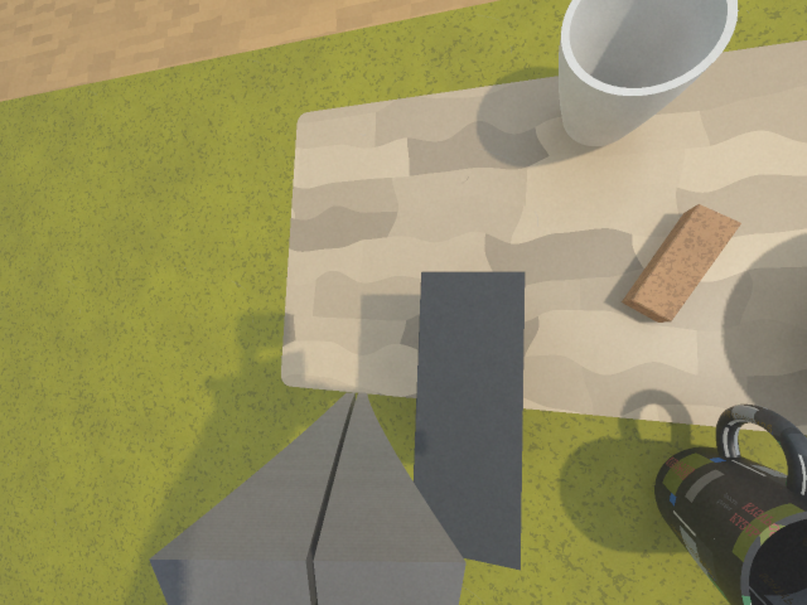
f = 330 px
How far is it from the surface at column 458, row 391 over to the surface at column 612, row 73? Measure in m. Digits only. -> 0.260
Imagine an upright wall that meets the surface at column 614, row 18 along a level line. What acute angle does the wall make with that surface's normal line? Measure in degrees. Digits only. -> 80
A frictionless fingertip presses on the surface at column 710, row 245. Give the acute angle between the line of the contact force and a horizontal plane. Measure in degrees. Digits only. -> 90
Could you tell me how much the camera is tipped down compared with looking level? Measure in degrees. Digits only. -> 74
